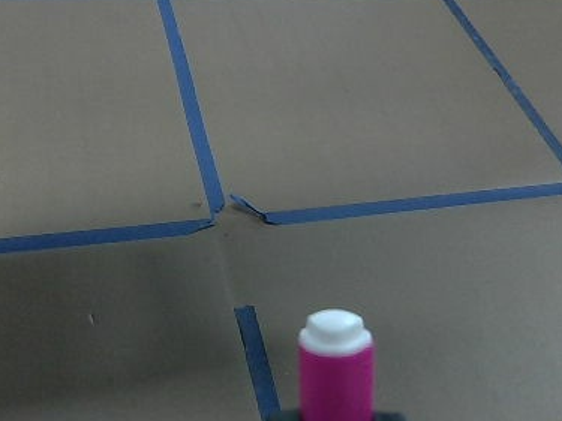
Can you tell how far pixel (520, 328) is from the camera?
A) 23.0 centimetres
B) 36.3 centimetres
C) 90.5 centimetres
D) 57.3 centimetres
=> B
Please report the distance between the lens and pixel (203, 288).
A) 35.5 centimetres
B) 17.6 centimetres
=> A
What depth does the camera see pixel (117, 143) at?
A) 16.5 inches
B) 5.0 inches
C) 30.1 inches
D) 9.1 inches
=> A
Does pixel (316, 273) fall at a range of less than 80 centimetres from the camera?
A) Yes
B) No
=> A
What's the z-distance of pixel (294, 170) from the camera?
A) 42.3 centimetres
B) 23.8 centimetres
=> A
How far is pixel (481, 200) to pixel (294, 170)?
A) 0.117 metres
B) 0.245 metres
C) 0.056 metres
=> A
